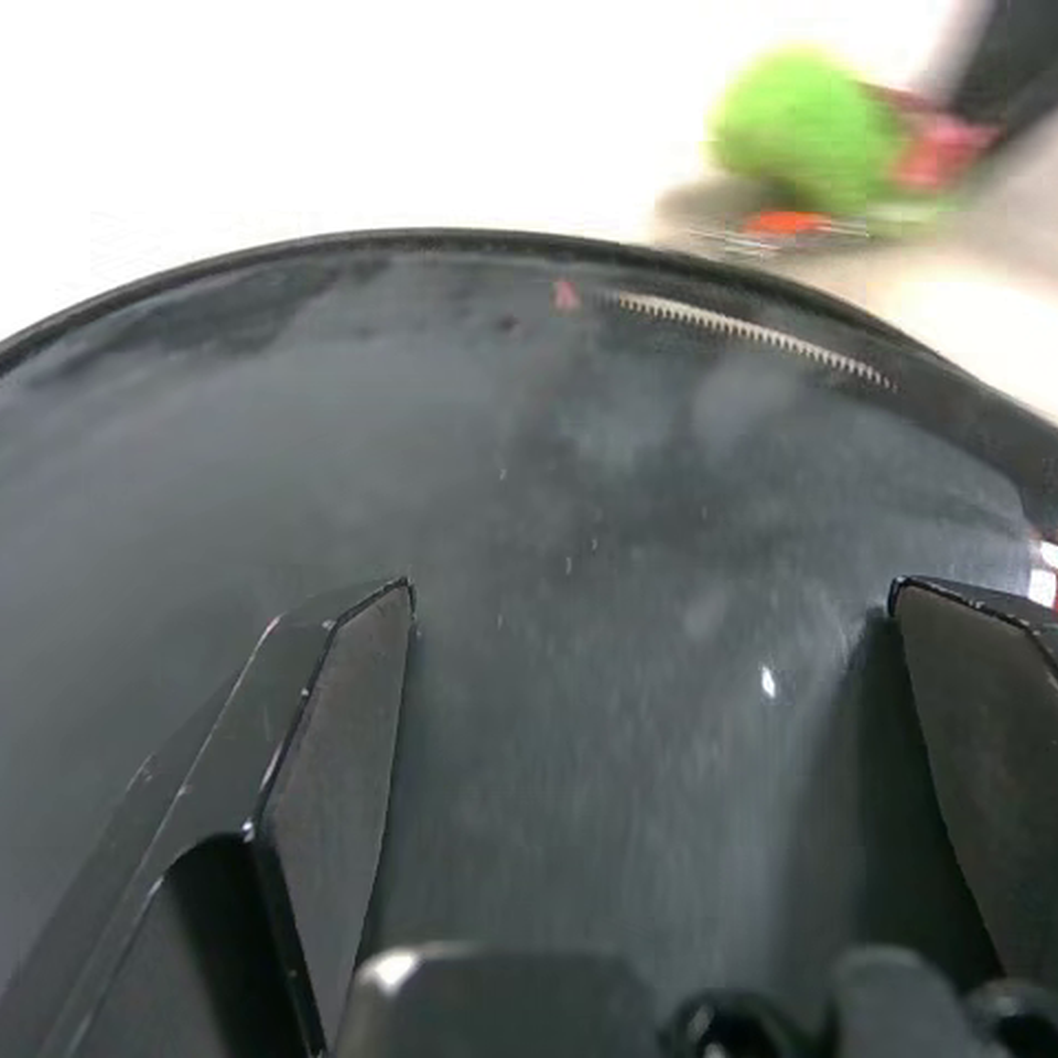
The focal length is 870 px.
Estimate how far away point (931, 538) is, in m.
0.115
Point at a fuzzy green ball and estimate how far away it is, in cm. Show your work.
Position in the image: (796, 122)
Opposite edges: (730, 90), (888, 167)
Apparent span = sqrt((888 - 730)^2 + (167 - 90)^2) = 176 px
Real span: about 3.4 cm
Depth = focal length * real span / apparent span = 870 * 3.4 / 176 = 16.8 cm
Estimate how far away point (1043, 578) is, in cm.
10.9
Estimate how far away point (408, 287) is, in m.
0.154
